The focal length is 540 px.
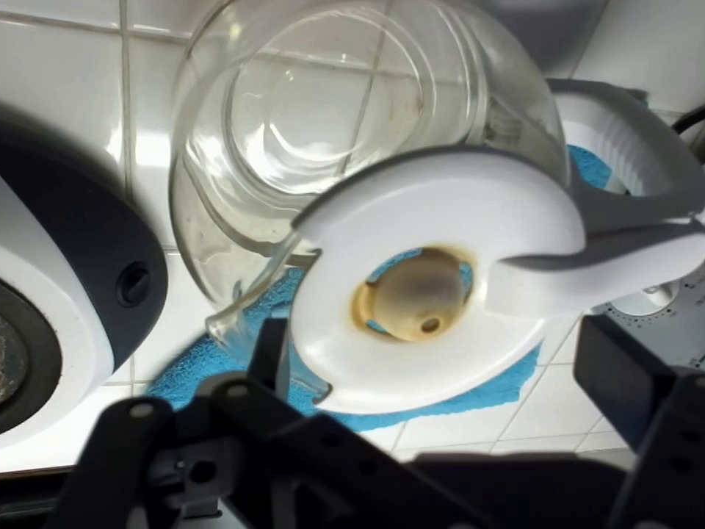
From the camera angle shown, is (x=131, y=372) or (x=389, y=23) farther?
(x=131, y=372)

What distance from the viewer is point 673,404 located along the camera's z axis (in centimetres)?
10.5

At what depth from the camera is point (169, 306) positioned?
0.315m

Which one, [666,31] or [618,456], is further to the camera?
[618,456]

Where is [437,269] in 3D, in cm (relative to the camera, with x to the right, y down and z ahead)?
(2.6, 0.1, 16.8)

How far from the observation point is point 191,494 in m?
0.114

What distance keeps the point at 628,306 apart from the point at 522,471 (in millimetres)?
253

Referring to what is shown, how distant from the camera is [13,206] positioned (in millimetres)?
212

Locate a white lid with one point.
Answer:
(446, 220)

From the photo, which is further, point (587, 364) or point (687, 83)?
point (687, 83)

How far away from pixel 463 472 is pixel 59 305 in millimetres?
203

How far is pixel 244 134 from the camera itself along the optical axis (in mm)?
252

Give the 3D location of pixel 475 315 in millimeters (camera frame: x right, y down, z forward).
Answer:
(42, 17, 184)

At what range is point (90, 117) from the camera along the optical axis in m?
0.238

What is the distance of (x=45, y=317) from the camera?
0.771ft

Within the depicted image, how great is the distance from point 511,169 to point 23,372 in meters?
0.240

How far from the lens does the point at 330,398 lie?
0.190 meters

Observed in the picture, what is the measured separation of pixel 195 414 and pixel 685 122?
0.335 m
